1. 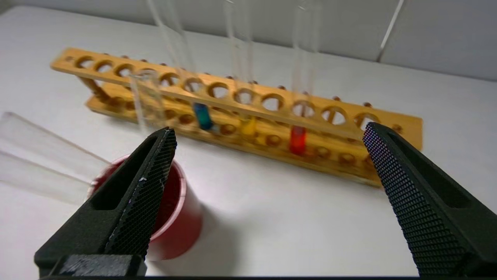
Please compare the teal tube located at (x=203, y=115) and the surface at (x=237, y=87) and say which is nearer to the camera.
The surface at (x=237, y=87).
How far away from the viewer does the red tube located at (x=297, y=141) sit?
0.281 m.
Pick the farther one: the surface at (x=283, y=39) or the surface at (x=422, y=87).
The surface at (x=283, y=39).
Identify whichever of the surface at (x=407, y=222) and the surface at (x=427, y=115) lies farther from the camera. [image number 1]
The surface at (x=427, y=115).
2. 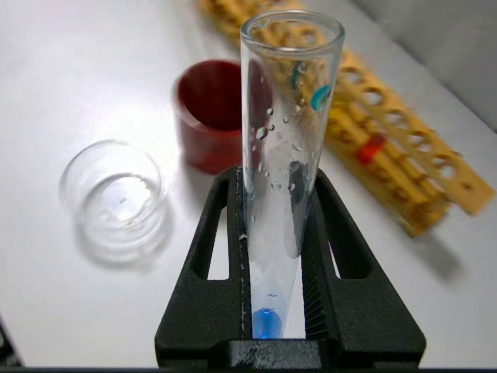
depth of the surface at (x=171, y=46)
0.422 m.
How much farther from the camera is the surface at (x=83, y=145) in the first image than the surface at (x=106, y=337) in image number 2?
0.069 m.
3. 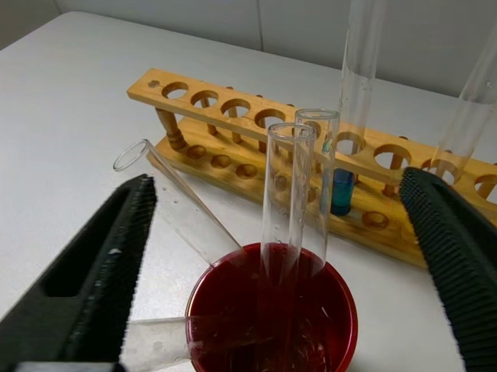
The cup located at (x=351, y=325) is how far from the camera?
0.167 m.
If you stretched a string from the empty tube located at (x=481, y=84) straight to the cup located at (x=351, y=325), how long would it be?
0.122 m.
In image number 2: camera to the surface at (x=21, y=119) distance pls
0.340 m.
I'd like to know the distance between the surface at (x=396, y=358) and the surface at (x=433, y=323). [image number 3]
0.037 m.
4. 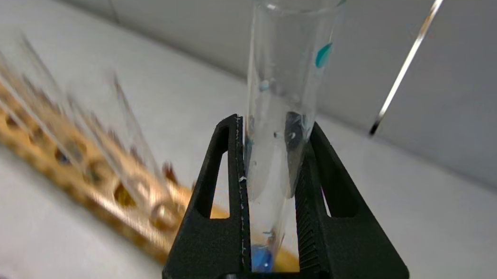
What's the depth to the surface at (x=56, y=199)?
0.290 m.
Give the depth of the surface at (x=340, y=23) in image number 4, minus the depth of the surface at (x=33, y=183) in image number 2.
-0.058 m.
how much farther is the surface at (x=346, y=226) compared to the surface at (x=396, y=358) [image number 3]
0.054 m.
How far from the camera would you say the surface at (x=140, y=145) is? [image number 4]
0.326 m.
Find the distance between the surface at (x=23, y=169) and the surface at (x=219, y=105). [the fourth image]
0.217 m.
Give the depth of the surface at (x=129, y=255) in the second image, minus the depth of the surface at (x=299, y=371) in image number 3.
0.116 m.
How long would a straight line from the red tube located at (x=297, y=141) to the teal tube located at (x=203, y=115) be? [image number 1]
0.117 m.
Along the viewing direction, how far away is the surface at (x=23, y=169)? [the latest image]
0.310 m.
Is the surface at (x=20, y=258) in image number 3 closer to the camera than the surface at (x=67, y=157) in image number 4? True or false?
False.
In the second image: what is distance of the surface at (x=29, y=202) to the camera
0.307 m.
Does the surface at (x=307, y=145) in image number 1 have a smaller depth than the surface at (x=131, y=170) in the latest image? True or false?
False.
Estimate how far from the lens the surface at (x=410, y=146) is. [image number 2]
0.305 m.
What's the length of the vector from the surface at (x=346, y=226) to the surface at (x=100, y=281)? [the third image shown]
0.237 m.
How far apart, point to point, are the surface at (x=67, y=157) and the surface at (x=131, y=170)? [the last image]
0.050 m.
